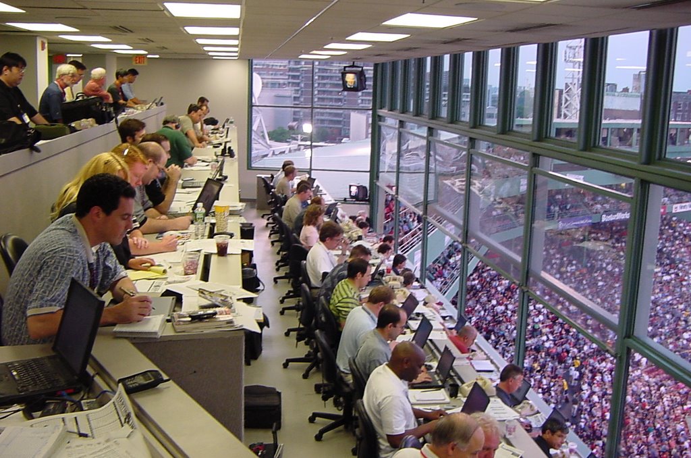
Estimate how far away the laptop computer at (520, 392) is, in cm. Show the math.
Endpoints: (529, 382), (513, 405)
Actual size ≈ 23.2 cm
Apparent size = √((529 - 513)² + (405 - 382)²) = 28 px
Focal length ≈ 720 px
Distance = focal length · actual size / apparent size = 720 · 23.2 / 28 = 596.6 cm
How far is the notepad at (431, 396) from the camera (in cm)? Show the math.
Endpoints: (408, 397), (448, 396)
Actual size ≈ 28.2 cm
Apparent size = √((448 - 408)² + (397 - 396)²) = 40 px
Distance = focal length · actual size / apparent size = 720 · 28.2 / 40 = 507.6 cm
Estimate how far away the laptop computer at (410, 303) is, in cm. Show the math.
Endpoints: (411, 292), (408, 318)
Actual size ≈ 23.9 cm
Apparent size = √((411 - 408)² + (318 - 292)²) = 26 px
Distance = focal length · actual size / apparent size = 720 · 23.9 / 26 = 661.8 cm
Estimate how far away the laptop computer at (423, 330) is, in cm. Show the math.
Endpoints: (429, 319), (417, 345)
Actual size ≈ 22.9 cm
Apparent size = √((429 - 417)² + (345 - 319)²) = 29 px
Distance = focal length · actual size / apparent size = 720 · 22.9 / 29 = 568.6 cm
